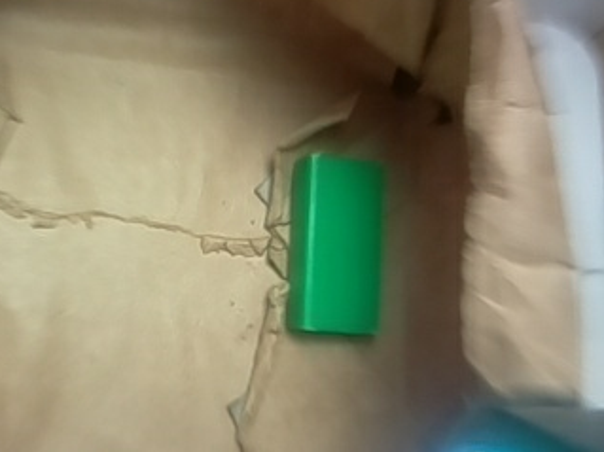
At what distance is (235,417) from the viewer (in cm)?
21.6

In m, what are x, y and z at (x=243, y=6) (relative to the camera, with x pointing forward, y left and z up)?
(0.242, 0.021, 0.084)

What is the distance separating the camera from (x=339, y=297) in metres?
0.220

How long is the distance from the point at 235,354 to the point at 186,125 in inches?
3.43

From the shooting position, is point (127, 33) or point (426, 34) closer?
point (426, 34)

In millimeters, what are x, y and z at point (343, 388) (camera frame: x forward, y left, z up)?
(228, -16, -58)

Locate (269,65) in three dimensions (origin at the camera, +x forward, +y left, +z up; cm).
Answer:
(24.9, 1.2, 6.3)

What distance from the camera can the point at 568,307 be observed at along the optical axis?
142 millimetres

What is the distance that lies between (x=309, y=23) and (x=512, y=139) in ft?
0.419

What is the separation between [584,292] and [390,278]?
83mm

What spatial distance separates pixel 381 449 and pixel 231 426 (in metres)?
0.054

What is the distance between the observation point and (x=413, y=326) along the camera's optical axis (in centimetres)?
22.8

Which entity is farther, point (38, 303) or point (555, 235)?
point (38, 303)

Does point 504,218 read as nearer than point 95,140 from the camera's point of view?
Yes

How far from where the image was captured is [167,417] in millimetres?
209

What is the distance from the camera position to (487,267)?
14.2 cm

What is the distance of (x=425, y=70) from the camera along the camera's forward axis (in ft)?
0.648

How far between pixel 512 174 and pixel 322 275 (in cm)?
9.0

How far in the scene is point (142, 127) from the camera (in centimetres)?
22.9

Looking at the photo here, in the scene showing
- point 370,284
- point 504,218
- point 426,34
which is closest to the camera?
point 504,218

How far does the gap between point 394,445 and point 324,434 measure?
0.025 meters

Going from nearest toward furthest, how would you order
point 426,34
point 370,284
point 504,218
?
1. point 504,218
2. point 426,34
3. point 370,284

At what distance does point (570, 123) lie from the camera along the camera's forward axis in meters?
0.272
